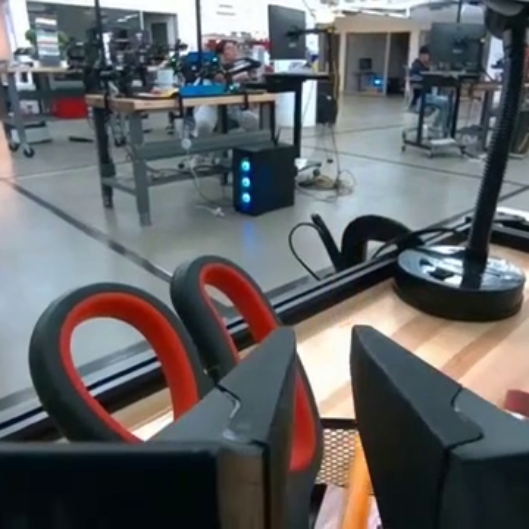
If I wanted my jaws lined up with the red-handled scissors, how far would I slide sideways? A rough figure will do. Answer: Should be 3 centimetres to the left.
